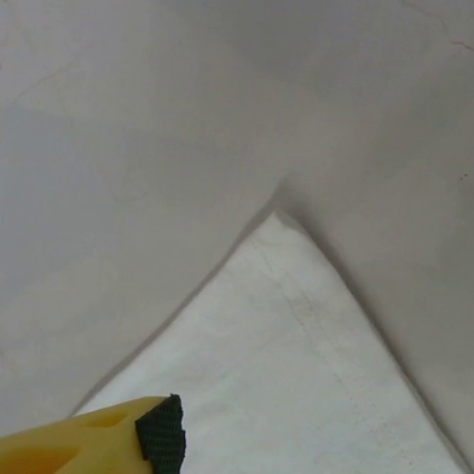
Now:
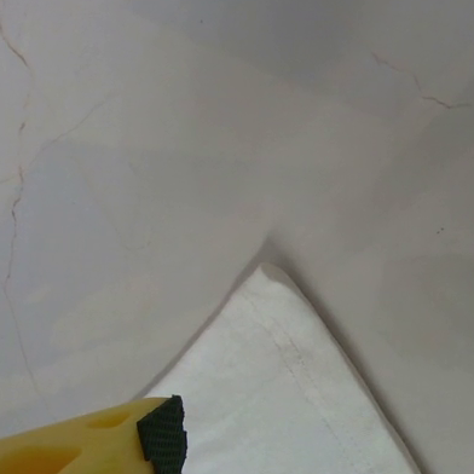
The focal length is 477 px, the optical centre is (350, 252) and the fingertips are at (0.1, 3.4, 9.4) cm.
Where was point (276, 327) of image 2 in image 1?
[286, 278]
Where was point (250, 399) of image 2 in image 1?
[255, 356]
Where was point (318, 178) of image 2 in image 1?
[336, 122]
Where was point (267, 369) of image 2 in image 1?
[275, 323]
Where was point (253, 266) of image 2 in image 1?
[264, 214]
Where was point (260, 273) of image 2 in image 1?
[273, 220]
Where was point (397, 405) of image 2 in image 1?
[413, 355]
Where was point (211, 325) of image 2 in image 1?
[213, 279]
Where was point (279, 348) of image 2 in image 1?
[289, 301]
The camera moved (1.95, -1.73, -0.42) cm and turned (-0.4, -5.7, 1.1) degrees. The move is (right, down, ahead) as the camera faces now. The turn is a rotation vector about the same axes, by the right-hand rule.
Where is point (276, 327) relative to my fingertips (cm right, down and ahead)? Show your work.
Same point in image 1: (286, 278)
Lens distortion: small
Corrected for the turn = (286, 278) rotated by (0.4, 5.7, -1.1) degrees = (334, 275)
Parallax in x = 334 - 276 = 58 px
Pixels from centre = 334 - 350 = -16 px
Depth = (focal length × move right - pixels from centre × move ahead) / parallax = (477 × 1.95 - (-16) × (-0.42)) / 58 = (930.15 - 6.72) / 58 = 923.43 / 58 = 15.9 cm
Right of the camera = (x - centre x) × depth / focal length = (276 - 350) × 15.9 / 477 = -2.5 cm
Down from the camera = (y - centre y) × depth / focal length = (327 - 252) × 15.9 / 477 = 2.5 cm
Offset = (right, down, depth) - fingertips = (-2.5, 2.5, 15.9) - (0.1, 3.4, 9.4) = (-2.6, -0.9, 6.5) cm
Between the fingers? no
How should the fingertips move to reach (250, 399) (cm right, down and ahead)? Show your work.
Same point in image 1: (255, 356)
Lens distortion: small
Corrected for the turn = (255, 356) rotated by (0.4, 5.7, -1.1) degrees = (306, 352)
Parallax in x = 306 - 250 = 56 px
Pixels from centre = 306 - 350 = -44 px
Depth = (focal length × move right - pixels from centre × move ahead) / parallax = (477 × 1.95 - (-44) × (-0.42)) / 56 = (930.15 - 18.48) / 56 = 911.67 / 56 = 16.3 cm
Right of the camera = (x - centre x) × depth / focal length = (250 - 350) × 16.3 / 477 = -3.4 cm
Down from the camera = (y - centre y) × depth / focal length = (399 - 252) × 16.3 / 477 = 5.0 cm
Offset = (right, down, depth) - fingertips = (-3.4, 5.0, 16.3) - (0.1, 3.4, 9.4) = (-3.5, 1.6, 6.9) cm
Between the fingers? no
